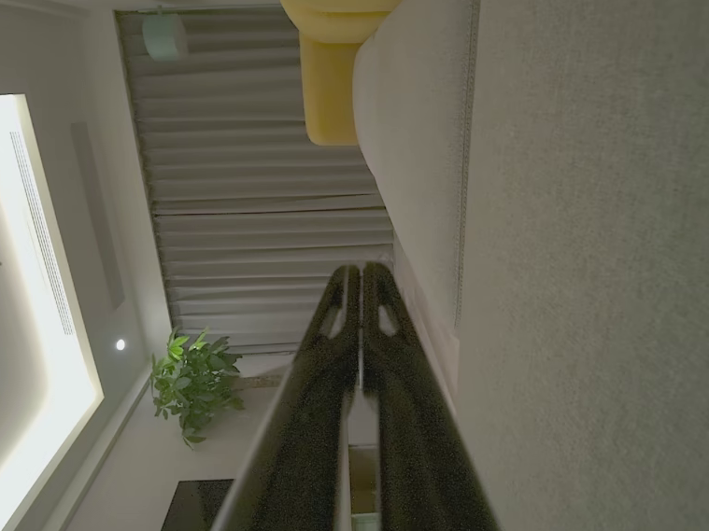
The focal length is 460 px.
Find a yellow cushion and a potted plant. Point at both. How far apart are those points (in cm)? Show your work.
Yellow cushion: at (329, 59), depth ≈ 269.0 cm
Potted plant: at (195, 371), depth ≈ 339.9 cm
Offset across the image ≈ 227.5 cm
Depth offset = 339.9 − 269.0 = 70.9 cm
Straight-line distance = √(offset across the image² + depth offset²) = √(227.5² + 70.9²) = 238.3 cm
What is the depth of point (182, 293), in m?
4.178
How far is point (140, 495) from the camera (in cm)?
296.6
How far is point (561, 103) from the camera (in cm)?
21.8
